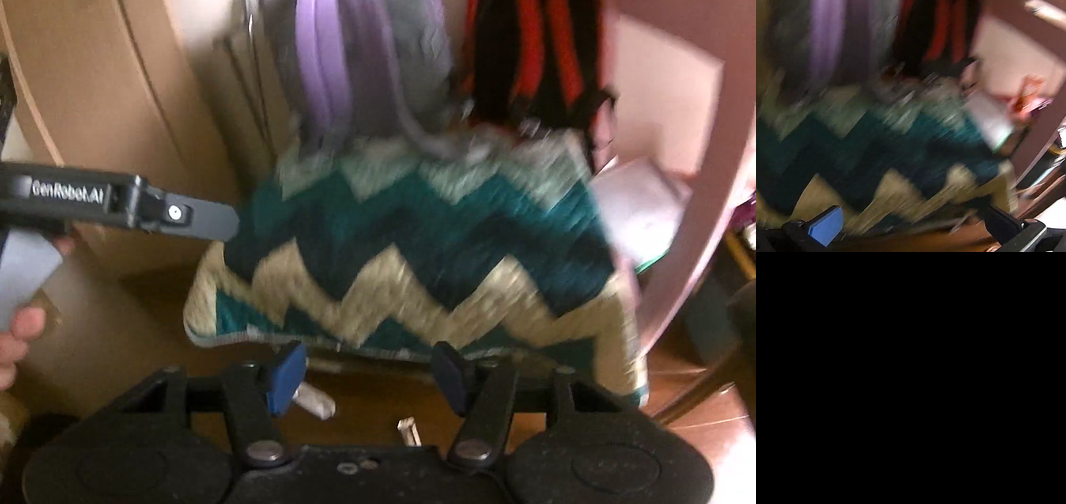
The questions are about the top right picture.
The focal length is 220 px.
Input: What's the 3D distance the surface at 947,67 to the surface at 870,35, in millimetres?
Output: Estimated: 345 millimetres.
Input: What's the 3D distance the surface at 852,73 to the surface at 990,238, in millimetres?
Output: Estimated: 758 millimetres.
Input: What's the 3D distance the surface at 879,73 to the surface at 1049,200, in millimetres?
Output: Estimated: 626 millimetres.
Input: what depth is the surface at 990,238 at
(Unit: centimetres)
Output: About 74.5 centimetres.
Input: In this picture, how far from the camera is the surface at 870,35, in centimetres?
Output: That's 43.3 centimetres.
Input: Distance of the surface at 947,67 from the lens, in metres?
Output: Roughly 0.710 metres.
